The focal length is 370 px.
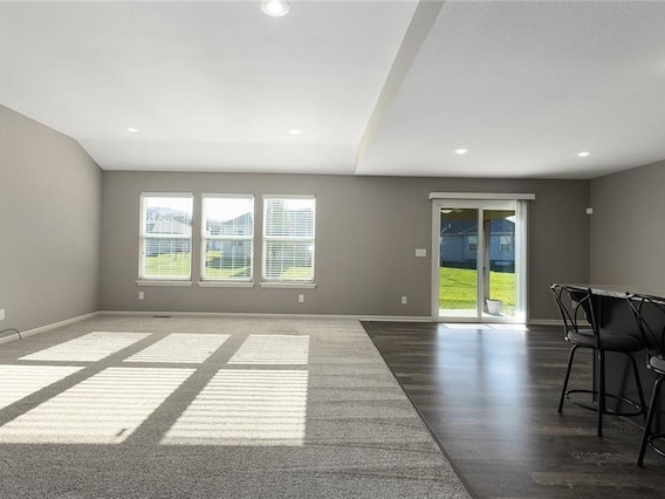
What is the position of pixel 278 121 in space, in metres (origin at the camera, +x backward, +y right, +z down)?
(-4.47, -0.66, -1.56)

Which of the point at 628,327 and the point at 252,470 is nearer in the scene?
the point at 252,470

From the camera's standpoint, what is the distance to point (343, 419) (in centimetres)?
249

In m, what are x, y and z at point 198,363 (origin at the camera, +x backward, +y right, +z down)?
(-3.67, -1.35, 1.15)

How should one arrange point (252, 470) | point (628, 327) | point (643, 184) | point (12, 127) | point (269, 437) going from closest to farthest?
1. point (252, 470)
2. point (269, 437)
3. point (628, 327)
4. point (12, 127)
5. point (643, 184)

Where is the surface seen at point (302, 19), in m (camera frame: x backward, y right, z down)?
(-2.51, -0.21, -1.57)

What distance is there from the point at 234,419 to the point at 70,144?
508cm

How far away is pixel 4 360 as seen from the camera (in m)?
3.57

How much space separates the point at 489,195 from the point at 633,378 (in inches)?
164

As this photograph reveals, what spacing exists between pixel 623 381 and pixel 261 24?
11.7 feet

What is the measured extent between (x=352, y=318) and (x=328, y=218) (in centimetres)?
175

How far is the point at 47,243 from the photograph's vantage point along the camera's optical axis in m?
4.90

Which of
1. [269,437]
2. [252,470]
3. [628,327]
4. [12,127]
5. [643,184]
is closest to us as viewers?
[252,470]

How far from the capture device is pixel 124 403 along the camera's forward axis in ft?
8.70

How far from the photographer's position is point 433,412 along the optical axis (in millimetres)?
2666

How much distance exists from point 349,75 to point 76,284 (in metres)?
5.10

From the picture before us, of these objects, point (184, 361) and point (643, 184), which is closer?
point (184, 361)

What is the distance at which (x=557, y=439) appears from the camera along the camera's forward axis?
233 cm

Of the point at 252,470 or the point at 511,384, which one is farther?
the point at 511,384

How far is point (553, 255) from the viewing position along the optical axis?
636 centimetres

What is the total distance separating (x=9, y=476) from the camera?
1.76 meters

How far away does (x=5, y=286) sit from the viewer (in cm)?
423

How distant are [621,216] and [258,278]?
19.0 ft
